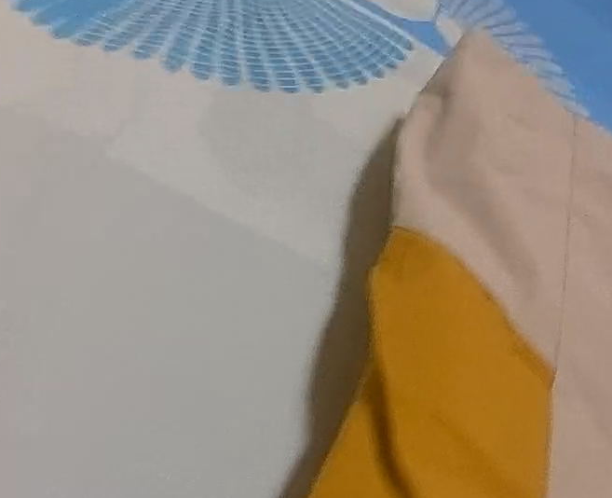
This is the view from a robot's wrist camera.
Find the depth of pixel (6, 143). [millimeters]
approx. 268 mm
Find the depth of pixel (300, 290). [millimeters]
approx. 283 mm
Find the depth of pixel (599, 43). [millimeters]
approx. 576 mm
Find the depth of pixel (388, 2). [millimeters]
approx. 450 mm
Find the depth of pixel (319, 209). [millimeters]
approx. 312 mm
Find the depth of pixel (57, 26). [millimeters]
approx. 317 mm
